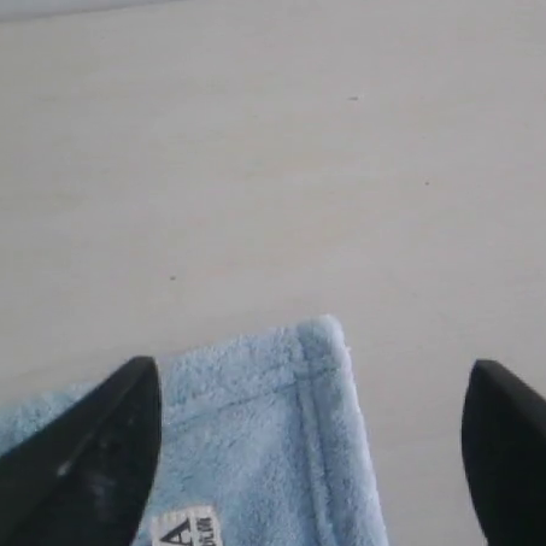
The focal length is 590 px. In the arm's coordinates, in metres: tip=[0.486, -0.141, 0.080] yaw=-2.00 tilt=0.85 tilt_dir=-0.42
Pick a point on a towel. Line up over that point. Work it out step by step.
Towel: at (260, 399)
Where the gripper would land: (313, 468)
Error right in the image: about -0.019 m
Error up in the image: about 0.022 m
Image right, in the arm's axes = (cos(yaw), sin(yaw)) = (cos(-2.00), sin(-2.00)) = (-0.416, -0.909)
Image up, in the arm's axes = (-sin(yaw), cos(yaw)) = (0.909, -0.416)
Move = error right * image right + error up * image up = -0.019 * (-0.416, -0.909) + 0.022 * (0.909, -0.416) = (0.028, 0.008) m
Goal = tip + move = (0.486, -0.141) + (0.028, 0.008) = (0.514, -0.133) m
Length of the move = sqrt(0.028^2 + 0.008^2) = 0.029 m
Already lined up (within 0.02 m)? 0.029 >= 0.02, so no
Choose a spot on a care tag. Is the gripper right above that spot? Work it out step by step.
Care tag: at (188, 535)
Where the gripper would land: (313, 468)
Error right in the image: about -0.040 m
Error up in the image: about -0.021 m
Image right, in the arm's axes = (cos(yaw), sin(yaw)) = (cos(-2.00), sin(-2.00)) = (-0.416, -0.909)
Image up, in the arm's axes = (-sin(yaw), cos(yaw)) = (0.909, -0.416)
Move = error right * image right + error up * image up = -0.040 * (-0.416, -0.909) + (-0.021) * (0.909, -0.416) = (-0.002, 0.045) m
Goal = tip + move = (0.486, -0.141) + (-0.002, 0.045) = (0.484, -0.096) m
Length of the move = sqrt((-0.002)^2 + 0.045^2) = 0.045 m
Lined up (within 0.02 m)? 0.045 >= 0.02, so no
